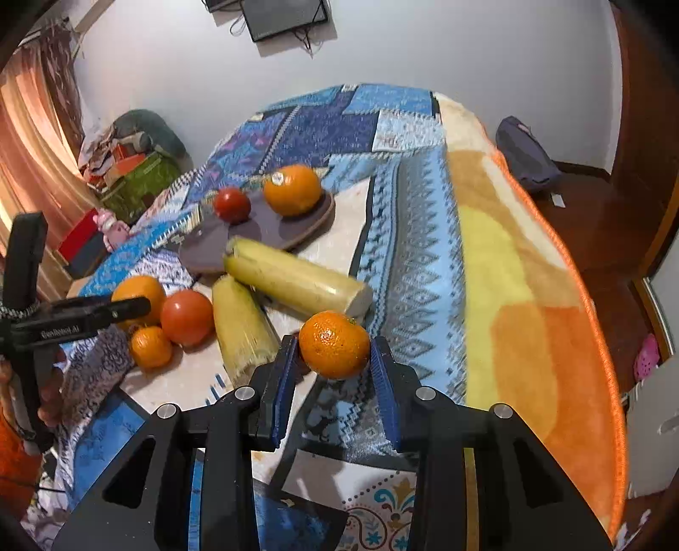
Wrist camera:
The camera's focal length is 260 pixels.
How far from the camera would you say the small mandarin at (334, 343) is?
Looks like 10.6 cm.
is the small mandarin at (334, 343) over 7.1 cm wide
No.
